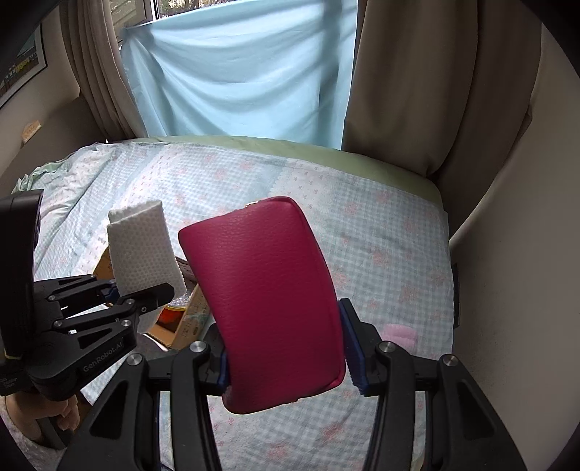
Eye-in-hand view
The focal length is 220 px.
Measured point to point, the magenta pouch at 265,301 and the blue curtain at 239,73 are 104.7 centimetres apart.
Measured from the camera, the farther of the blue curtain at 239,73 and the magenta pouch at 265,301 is the blue curtain.
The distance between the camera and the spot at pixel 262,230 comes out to 10.6 centimetres.
